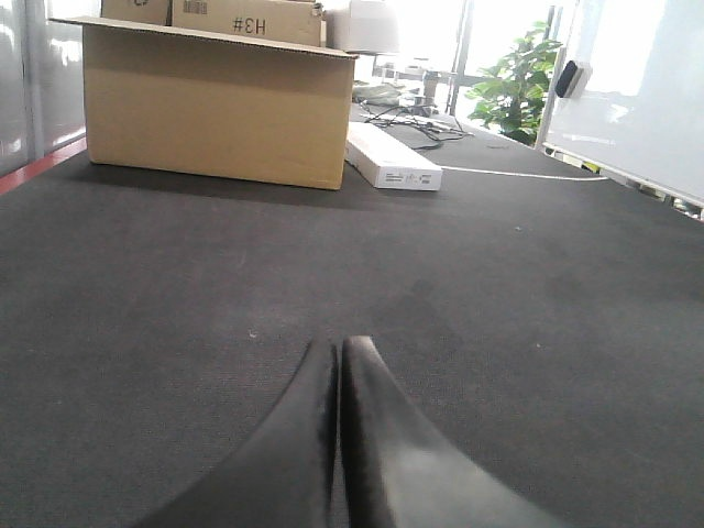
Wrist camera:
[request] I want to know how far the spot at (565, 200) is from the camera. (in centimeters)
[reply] around 116.1 centimeters
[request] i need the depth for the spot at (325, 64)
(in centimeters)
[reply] around 91.4 centimeters
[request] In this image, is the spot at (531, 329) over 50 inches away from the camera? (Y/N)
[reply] N
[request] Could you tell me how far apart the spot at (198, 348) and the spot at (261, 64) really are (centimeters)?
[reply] around 59.4 centimeters
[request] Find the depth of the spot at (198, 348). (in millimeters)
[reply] around 458 millimeters
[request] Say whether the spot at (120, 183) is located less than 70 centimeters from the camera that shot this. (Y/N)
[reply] N
